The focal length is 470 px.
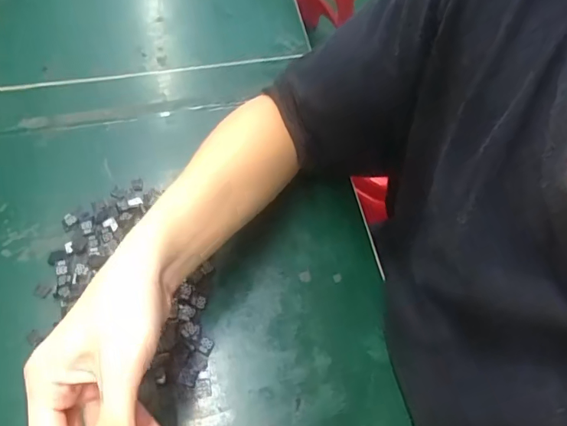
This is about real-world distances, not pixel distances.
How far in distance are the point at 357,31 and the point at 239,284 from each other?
0.225 metres

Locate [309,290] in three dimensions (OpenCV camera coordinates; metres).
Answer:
(0.020, 0.067, 0.423)

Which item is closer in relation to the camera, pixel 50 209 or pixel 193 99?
pixel 50 209

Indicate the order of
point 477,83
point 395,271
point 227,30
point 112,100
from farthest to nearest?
point 227,30
point 112,100
point 395,271
point 477,83

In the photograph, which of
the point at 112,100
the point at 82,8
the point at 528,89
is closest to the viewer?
the point at 528,89

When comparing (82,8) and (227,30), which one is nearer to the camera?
(227,30)

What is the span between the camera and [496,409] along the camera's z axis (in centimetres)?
28.4

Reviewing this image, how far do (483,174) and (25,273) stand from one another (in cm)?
37.0

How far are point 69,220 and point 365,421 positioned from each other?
0.309 meters

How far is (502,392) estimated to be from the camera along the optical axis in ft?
0.909

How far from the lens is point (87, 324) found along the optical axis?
259mm

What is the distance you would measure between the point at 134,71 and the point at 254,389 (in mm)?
370

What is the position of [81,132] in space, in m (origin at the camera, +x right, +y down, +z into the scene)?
(-0.220, -0.087, 0.486)

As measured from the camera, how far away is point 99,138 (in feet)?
1.592

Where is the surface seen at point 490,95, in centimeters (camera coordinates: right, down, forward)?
(10.3, -6.0, 25.8)

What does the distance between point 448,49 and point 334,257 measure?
0.215 meters

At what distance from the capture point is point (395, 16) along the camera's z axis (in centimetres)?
30.0

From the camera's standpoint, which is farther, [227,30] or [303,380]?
[227,30]

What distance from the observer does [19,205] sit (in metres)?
0.431

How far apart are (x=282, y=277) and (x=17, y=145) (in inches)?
12.16

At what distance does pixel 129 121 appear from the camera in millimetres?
496

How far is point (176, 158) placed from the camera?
48.5 centimetres

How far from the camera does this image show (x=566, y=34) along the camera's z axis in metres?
0.221
